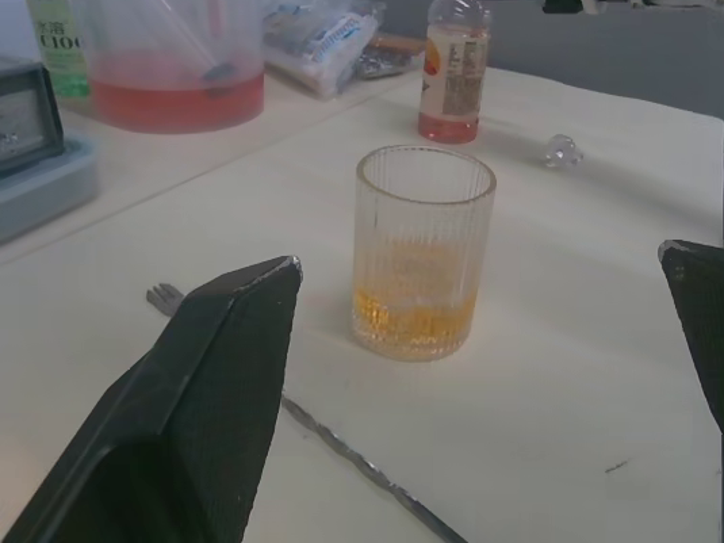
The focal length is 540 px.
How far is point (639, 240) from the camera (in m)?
0.40
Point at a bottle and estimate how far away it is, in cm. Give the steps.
Location: (458, 34)
Opposite edges: (428, 30), (489, 36)
Apparent span = sqrt((489 - 428)^2 + (36 - 30)^2) = 61 px
True span ≈ 5.7 cm
Depth = focal length * true span / apparent span = 540 * 5.7 / 61 = 50.5 cm
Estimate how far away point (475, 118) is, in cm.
53.2
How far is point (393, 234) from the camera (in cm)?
24.2
